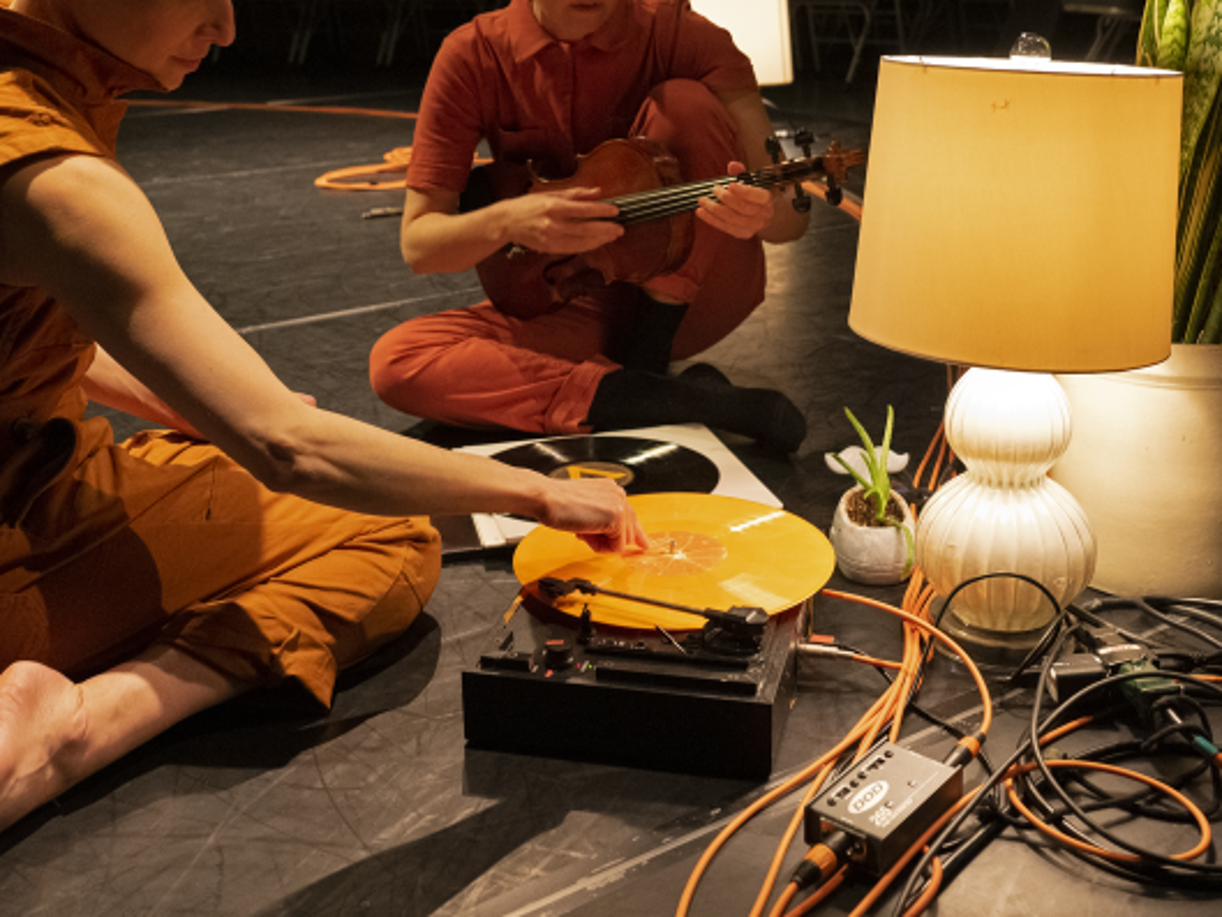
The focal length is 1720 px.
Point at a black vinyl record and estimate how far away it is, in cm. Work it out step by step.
Position in the image: (617, 463)
Opposite edges: (495, 453), (719, 472)
Apparent size = √((719 − 495)² + (472 − 453)²) = 225 px
True size ≈ 26.0 cm
Distance from the camera = focal length × true size ÷ apparent size = 1720 × 26.0 ÷ 225 = 198.8 cm
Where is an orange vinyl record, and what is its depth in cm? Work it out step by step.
Position in the image: (687, 562)
Opposite edges: (518, 573), (830, 553)
Apparent size = √((830 − 518)² + (573 − 553)²) = 313 px
True size ≈ 29.4 cm
Distance from the camera = focal length × true size ÷ apparent size = 1720 × 29.4 ÷ 313 = 161.6 cm
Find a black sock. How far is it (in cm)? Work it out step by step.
Position in the image: (696, 405)
Opposite edges: (597, 393), (807, 421)
Apparent size = √((807 − 597)² + (421 − 393)²) = 212 px
True size ≈ 26.1 cm
Distance from the camera = focal length × true size ÷ apparent size = 1720 × 26.1 ÷ 212 = 211.8 cm
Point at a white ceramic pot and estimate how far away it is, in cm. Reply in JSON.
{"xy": [1188, 467], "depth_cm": 169.0}
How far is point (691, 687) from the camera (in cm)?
144.4
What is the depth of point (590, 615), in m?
1.51
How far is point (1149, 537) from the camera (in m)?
1.72
